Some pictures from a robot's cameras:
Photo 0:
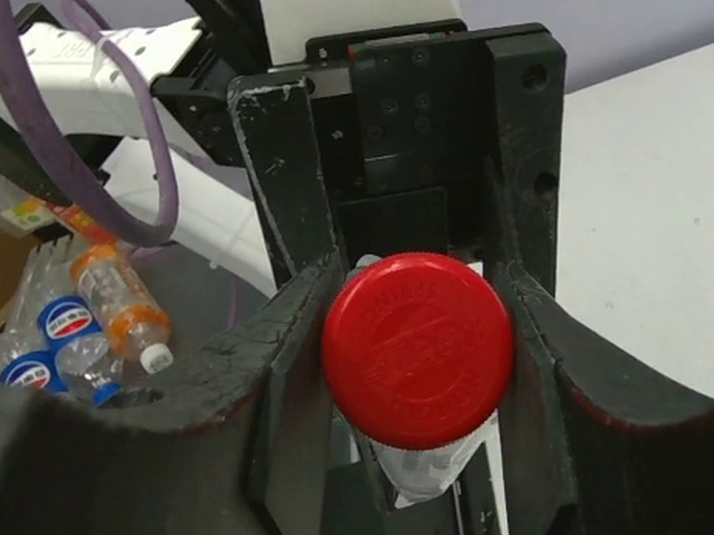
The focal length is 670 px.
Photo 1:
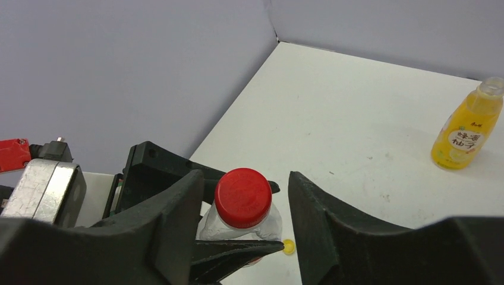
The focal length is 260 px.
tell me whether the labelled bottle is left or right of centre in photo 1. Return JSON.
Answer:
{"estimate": "right"}
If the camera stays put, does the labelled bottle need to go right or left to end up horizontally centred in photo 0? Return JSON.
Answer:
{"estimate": "right"}
